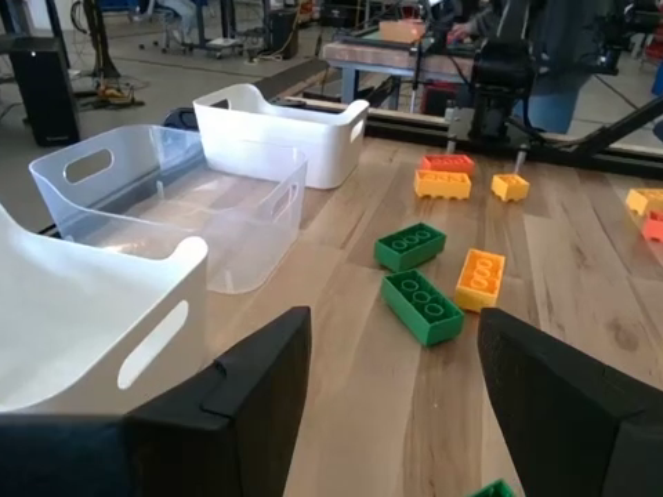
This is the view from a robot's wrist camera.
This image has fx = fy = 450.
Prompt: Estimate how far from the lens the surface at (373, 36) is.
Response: 159.4 centimetres

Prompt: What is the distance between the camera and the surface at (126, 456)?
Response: 3.6 centimetres

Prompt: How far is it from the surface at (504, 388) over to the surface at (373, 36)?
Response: 170.2 centimetres

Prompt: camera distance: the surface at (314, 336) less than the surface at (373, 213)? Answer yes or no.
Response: yes

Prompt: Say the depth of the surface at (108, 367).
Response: 19.7 centimetres

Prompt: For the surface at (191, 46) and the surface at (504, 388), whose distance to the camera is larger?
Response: the surface at (191, 46)

